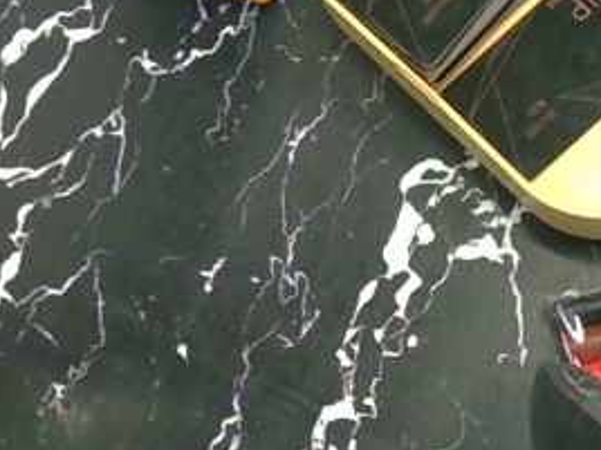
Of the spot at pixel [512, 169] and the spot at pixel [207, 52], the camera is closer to the spot at pixel [512, 169].
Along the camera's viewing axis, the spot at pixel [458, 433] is 0.366 metres out.
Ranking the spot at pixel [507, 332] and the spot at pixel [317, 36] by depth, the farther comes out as the spot at pixel [317, 36].
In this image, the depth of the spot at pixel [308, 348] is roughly 0.393 metres.
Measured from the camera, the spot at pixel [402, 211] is 0.395 metres away.
